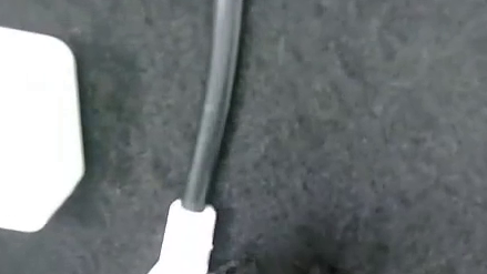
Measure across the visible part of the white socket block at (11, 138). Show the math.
True size: about 3.4 cm
Endpoints: (11, 29), (11, 229)
Size in the image = 229 - 29 = 200 px
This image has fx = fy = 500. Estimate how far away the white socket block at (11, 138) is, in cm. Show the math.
Distance = focal length * true size / size in the image = 500 * 3.4 / 200 = 8.5 cm
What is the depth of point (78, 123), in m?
0.094
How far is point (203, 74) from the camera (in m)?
0.091
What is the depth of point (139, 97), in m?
0.094
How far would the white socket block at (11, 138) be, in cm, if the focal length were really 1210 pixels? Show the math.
Distance = focal length * true size / size in the image = 1210 * 3.4 / 200 = 20.6 cm
